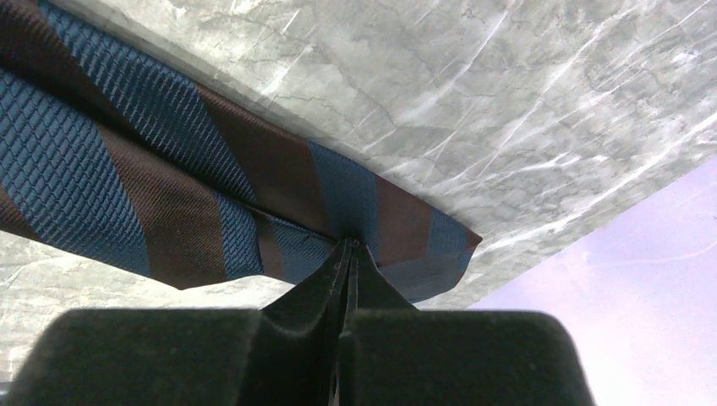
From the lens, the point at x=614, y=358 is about eight inches away.
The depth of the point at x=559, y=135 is five inches.
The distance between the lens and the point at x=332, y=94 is four inches.
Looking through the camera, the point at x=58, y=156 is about three inches away.
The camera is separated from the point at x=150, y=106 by three inches.
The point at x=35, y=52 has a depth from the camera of three inches.
